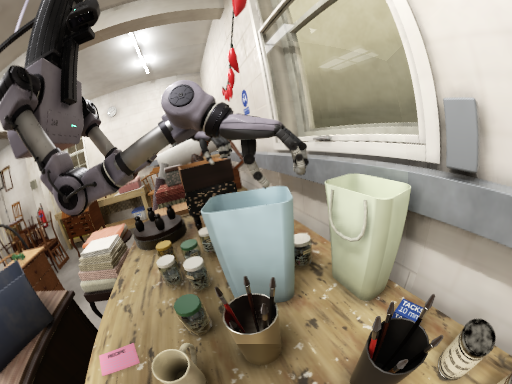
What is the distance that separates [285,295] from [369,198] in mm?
326

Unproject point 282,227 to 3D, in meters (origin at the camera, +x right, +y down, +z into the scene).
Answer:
(0.054, 0.073, 0.391)

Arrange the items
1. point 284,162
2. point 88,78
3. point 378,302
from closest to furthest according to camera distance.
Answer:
1. point 378,302
2. point 284,162
3. point 88,78

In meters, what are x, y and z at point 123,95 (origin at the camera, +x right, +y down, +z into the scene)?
(-2.828, -2.059, 3.101)

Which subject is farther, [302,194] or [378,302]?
[302,194]

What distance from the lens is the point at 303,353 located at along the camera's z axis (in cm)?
30.7

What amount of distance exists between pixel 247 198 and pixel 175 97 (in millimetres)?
308

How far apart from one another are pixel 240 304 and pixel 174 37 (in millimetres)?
3119

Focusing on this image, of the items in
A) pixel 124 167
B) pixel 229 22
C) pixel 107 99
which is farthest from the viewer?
pixel 107 99

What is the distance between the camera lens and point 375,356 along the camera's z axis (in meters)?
0.202

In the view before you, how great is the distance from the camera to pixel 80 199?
0.915ft

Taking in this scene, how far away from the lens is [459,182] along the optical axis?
0.776 ft

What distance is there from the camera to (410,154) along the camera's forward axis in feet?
1.276

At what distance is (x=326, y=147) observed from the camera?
723 mm

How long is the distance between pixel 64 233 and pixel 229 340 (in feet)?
15.253

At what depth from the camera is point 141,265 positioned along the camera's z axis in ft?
2.379

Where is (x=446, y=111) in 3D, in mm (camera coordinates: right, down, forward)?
(388, -164, 232)

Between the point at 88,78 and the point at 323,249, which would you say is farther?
the point at 88,78

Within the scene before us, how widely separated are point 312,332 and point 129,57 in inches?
141.56

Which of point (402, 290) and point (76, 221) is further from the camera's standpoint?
point (76, 221)

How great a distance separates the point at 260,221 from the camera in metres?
0.387

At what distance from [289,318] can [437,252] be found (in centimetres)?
44.8

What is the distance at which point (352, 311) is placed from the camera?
38.3 centimetres
